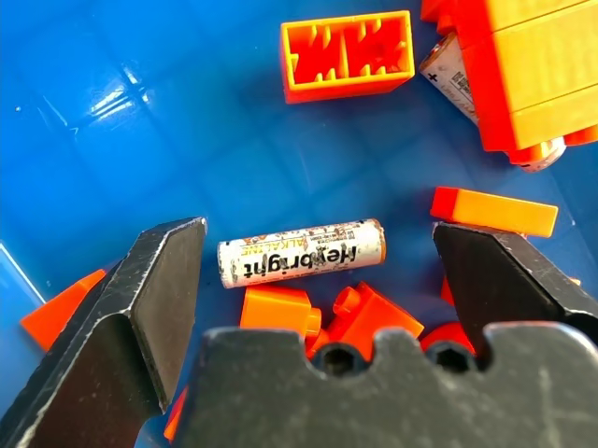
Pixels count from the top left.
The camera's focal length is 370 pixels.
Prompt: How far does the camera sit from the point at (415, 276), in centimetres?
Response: 12.1 cm.

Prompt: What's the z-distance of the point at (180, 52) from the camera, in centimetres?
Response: 10.8 cm.

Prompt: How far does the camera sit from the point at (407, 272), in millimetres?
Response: 121 mm.

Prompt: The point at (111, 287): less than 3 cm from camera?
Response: No.

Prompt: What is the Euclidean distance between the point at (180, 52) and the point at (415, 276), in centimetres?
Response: 10.1 cm.

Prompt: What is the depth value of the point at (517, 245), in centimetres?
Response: 7.6 cm.

